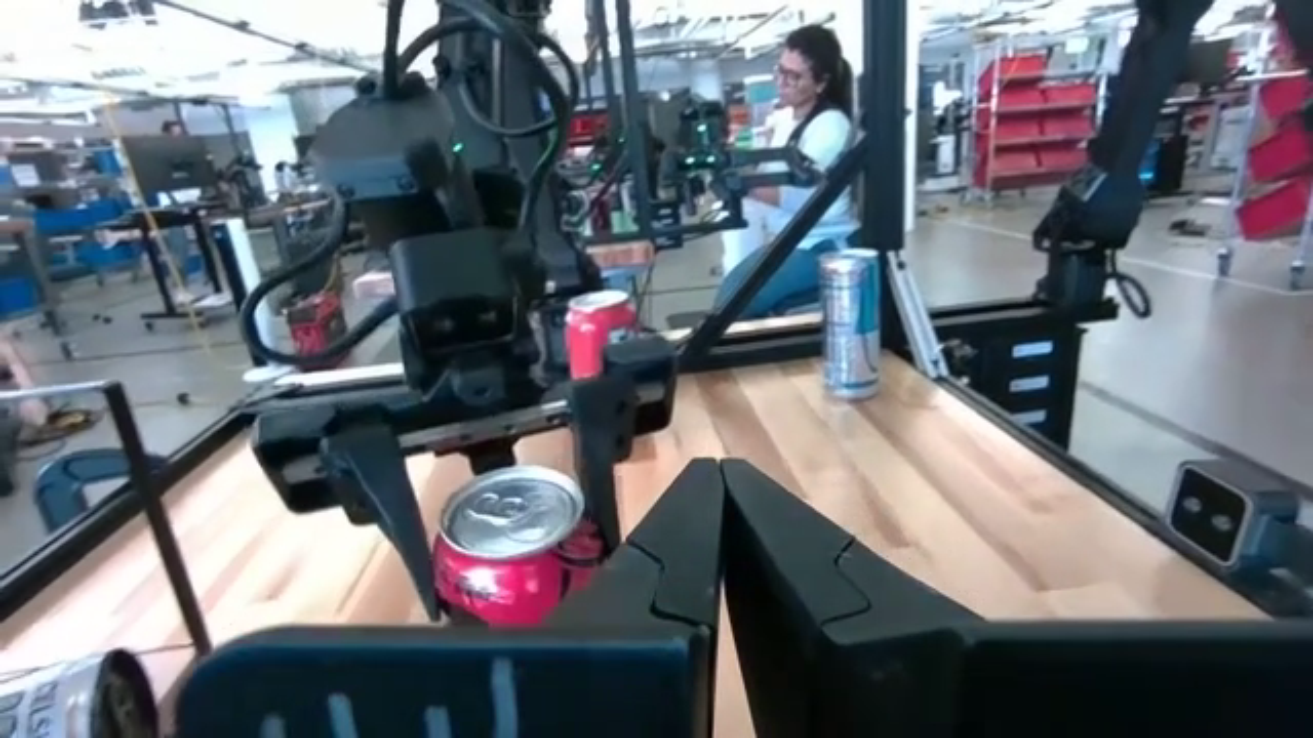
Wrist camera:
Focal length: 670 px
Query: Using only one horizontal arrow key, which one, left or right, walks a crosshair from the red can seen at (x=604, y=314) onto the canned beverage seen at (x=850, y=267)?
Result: right
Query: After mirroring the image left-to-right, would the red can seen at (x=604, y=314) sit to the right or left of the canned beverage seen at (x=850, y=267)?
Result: right
